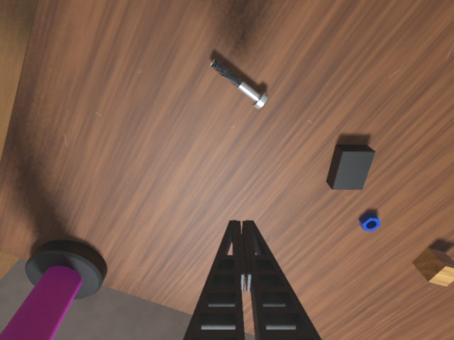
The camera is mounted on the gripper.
What's the approach-axis offset to the nut from the fingertips?
Options: 11.8 centimetres | 5.7 centimetres
11.8 centimetres
How far should the hand move laterally to line up with the block seen at (350, 166)?
Options: 11.4 centimetres right | 11.4 centimetres left
11.4 centimetres right
Of the bolt and the cube seen at (435, 266), which do my fingertips lie closer to?
Options: the bolt | the cube
the bolt
how much do we shift the wrist sideways to center the fingers on the nut
Options: 16.7 centimetres left | 16.7 centimetres right
16.7 centimetres right
gripper to the surface at (299, 264) move?? left right up down fwd back
Options: 9.2 centimetres left, 17.2 centimetres down, 12.1 centimetres forward | 9.2 centimetres right, 17.2 centimetres down, 12.1 centimetres forward | 9.2 centimetres left, 17.2 centimetres up, 12.1 centimetres forward | 9.2 centimetres right, 17.2 centimetres up, 12.1 centimetres forward
9.2 centimetres right, 17.2 centimetres down, 12.1 centimetres forward
In the wrist cam view, is the surface at (220, 40) up or down from where the gripper points, and by how much?
Options: 9.8 centimetres up | 9.8 centimetres down
9.8 centimetres up
Tell me whether the hand should shift up or down, as the wrist camera sees it, to point at the surface at (304, 37).
Options: up | down
up
The surface at (220, 40) on the left side of the tool?
Options: Yes | No
Yes
